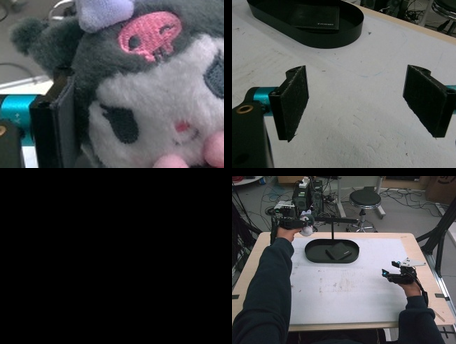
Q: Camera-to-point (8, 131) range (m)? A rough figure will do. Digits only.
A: 0.07
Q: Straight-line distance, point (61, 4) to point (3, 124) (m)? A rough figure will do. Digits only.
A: 1.40
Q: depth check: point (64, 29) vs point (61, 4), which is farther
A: point (61, 4)
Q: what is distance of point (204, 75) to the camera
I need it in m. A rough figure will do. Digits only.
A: 0.08
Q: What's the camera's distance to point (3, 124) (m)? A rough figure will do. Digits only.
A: 0.08
